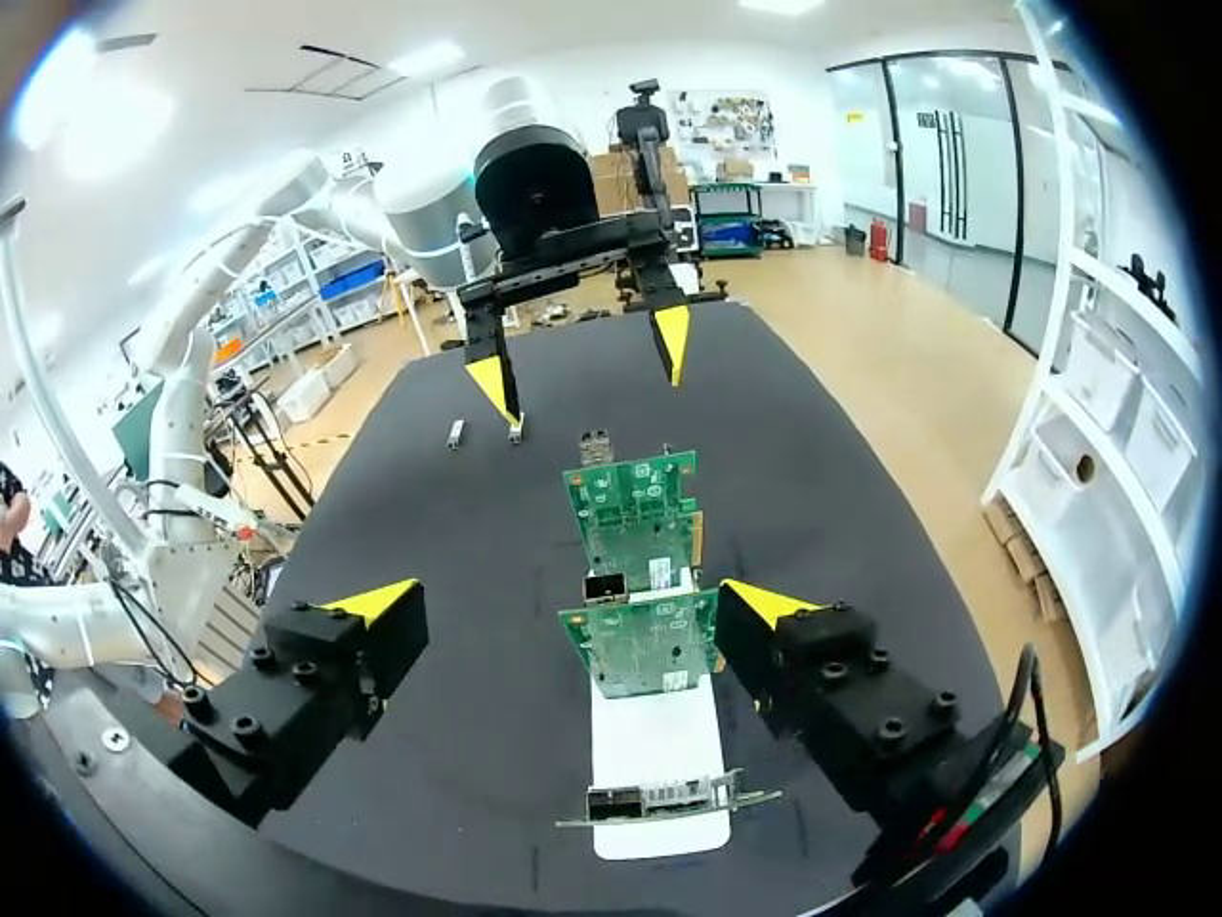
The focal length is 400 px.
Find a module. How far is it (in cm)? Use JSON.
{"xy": [642, 530], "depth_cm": 22.1}
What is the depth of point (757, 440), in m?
0.39
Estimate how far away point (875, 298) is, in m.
2.31
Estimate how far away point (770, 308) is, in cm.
237.4
